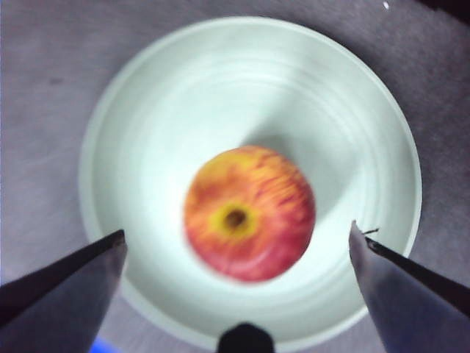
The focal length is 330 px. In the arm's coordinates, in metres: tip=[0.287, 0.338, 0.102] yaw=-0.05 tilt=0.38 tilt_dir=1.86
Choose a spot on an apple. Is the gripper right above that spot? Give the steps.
Apple: pixel (250, 201)
Where the gripper would land: (246, 230)
Error right in the image ~ 0.002 m
Error up in the image ~ 0.014 m
Image right, in the arm's axes = (cos(yaw), sin(yaw)) = (cos(-0.05), sin(-0.05)) = (0.999, -0.050)
Image up, in the arm's axes = (-sin(yaw), cos(yaw)) = (0.050, 0.999)
Move = error right * image right + error up * image up = 0.002 * (0.999, -0.050) + 0.014 * (0.050, 0.999) = (0.003, 0.014) m
New position = tip + move = (0.287, 0.338) + (0.003, 0.014) = (0.290, 0.352) m
Length of the move = sqrt(0.003**2 + 0.014**2) = 0.014 m
Lined up (within 0.02 m)? 0.014 < 0.02, so yes
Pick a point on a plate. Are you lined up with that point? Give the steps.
Plate: pixel (221, 84)
Where the gripper would land: (246, 230)
Error right in the image ~ -0.023 m
Error up in the image ~ 0.082 m
Image right, in the arm's axes = (cos(yaw), sin(yaw)) = (cos(-0.05), sin(-0.05)) = (0.999, -0.050)
Image up, in the arm's axes = (-sin(yaw), cos(yaw)) = (0.050, 0.999)
Move = error right * image right + error up * image up = -0.023 * (0.999, -0.050) + 0.082 * (0.050, 0.999) = (-0.019, 0.083) m
New position = tip + move = (0.287, 0.338) + (-0.019, 0.083) = (0.268, 0.421) m
Length of the move = sqrt((-0.019)**2 + 0.083**2) = 0.085 m
Lined up (within 0.02 m)? 0.085 >= 0.02, so no
